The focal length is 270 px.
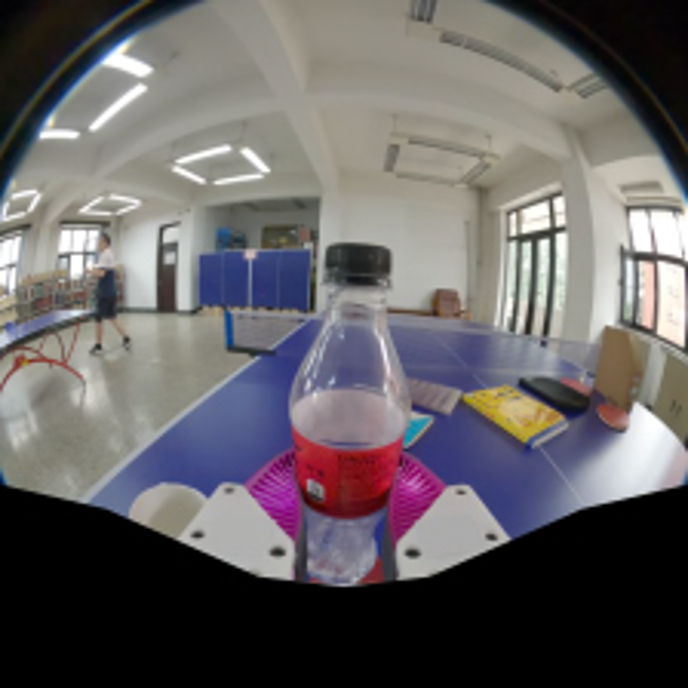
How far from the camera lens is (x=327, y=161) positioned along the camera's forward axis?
364.9 centimetres

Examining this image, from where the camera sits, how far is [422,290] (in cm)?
597.3

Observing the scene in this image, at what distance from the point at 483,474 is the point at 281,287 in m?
6.03

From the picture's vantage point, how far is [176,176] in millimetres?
4550

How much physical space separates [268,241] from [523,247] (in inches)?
290.40

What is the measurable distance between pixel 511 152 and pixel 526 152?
313 millimetres

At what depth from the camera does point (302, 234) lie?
19.501ft

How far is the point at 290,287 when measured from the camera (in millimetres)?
5932

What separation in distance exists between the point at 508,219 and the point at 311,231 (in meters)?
4.68

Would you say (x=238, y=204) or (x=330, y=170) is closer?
(x=330, y=170)

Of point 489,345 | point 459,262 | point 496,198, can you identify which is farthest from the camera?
point 459,262

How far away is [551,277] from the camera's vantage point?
3348mm

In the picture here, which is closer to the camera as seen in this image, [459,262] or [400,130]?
[400,130]

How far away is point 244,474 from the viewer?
0.35 m

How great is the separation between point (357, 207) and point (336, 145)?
5.779 feet

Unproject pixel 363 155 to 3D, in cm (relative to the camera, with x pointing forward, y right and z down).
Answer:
(442.4, 39.3, -378.1)

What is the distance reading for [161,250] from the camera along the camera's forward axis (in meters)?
6.23

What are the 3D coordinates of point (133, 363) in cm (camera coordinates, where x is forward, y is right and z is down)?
(260.7, -267.6, 26.4)

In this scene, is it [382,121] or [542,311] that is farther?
[542,311]

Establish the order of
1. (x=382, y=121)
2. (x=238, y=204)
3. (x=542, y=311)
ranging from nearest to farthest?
(x=382, y=121) < (x=542, y=311) < (x=238, y=204)

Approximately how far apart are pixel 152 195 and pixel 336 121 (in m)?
4.43

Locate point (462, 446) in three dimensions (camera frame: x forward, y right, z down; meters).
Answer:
(0.442, 0.220, 0.194)

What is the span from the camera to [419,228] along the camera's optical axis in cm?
562.9
